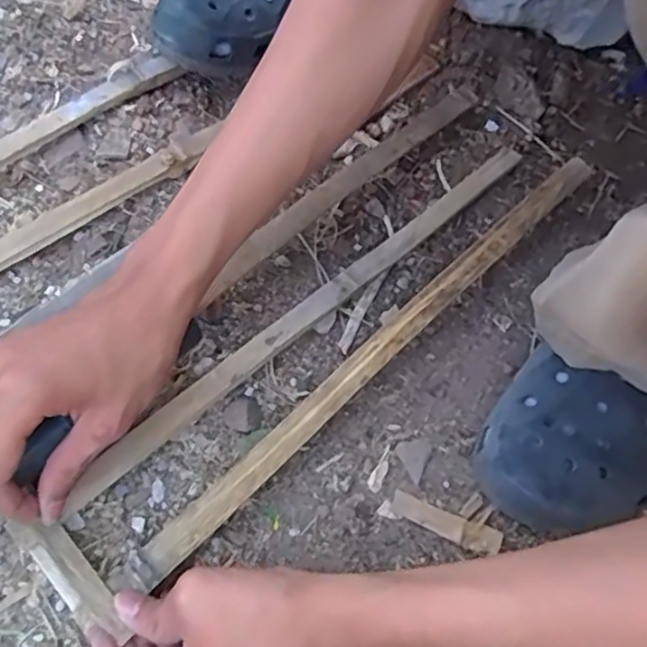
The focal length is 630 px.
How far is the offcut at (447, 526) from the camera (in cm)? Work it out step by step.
Endpoints: (390, 502), (501, 547)
Physical span ≈ 7.7 cm
Span in the image = √((501 − 390)² + (547 − 502)²) = 120 px
Depth = focal length × physical span / span in the image = 630 × 7.7 / 120 = 40.4 cm
